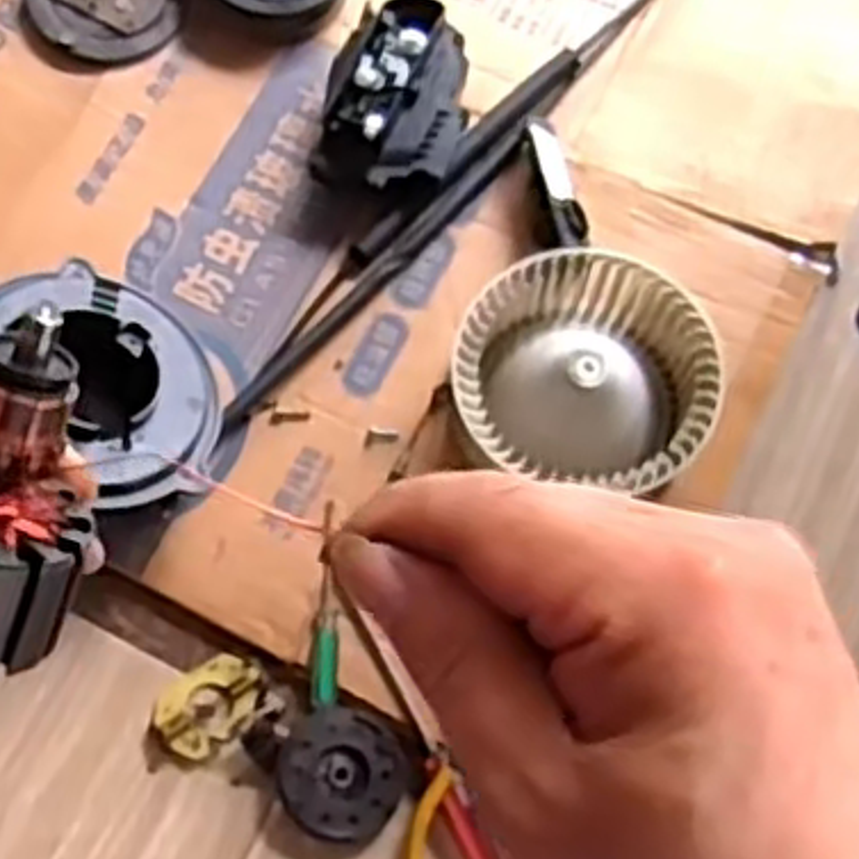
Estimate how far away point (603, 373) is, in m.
0.73
